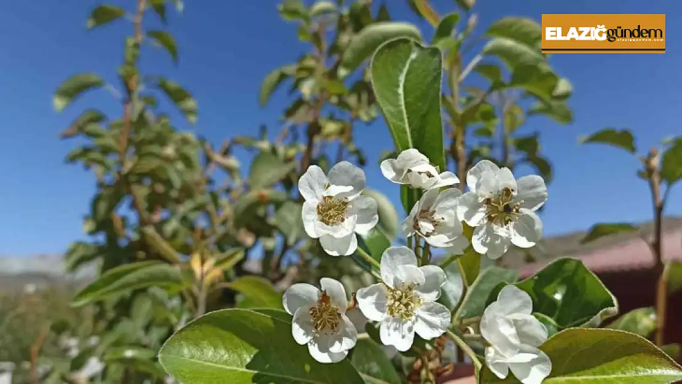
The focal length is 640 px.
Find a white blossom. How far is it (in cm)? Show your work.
Location: (406, 300)
Edge pixels: (394, 247), (411, 345)
Size in the image = sqrt((411 - 394)**2 + (345 - 247)**2) = 99 px
Real size ~ 3.2 cm
Depth = focal length * real size / size in the image = 640 * 3.2 / 99 = 20.7 cm
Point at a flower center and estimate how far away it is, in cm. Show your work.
Location: (325, 315)
Edge pixels: (322, 291), (328, 332)
Size in the image = sqrt((328 - 322)**2 + (332 - 291)**2) = 41 px
Real size ~ 1.3 cm
Depth = focal length * real size / size in the image = 640 * 1.3 / 41 = 20.3 cm
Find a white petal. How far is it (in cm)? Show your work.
Location: (395, 262)
Edge pixels: (381, 279), (409, 248)
Size in the image = sqrt((409 - 381)**2 + (279 - 248)**2) = 42 px
Real size ~ 1.3 cm
Depth = focal length * real size / size in the image = 640 * 1.3 / 42 = 19.8 cm
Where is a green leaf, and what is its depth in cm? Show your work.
Location: (411, 95)
Edge pixels: (396, 39), (438, 169)
Size in the image = sqrt((438 - 396)**2 + (169 - 39)**2) = 137 px
Real size ~ 5.5 cm
Depth = focal length * real size / size in the image = 640 * 5.5 / 137 = 25.7 cm
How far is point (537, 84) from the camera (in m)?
0.36
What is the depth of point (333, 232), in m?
0.21
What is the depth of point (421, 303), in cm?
20.5
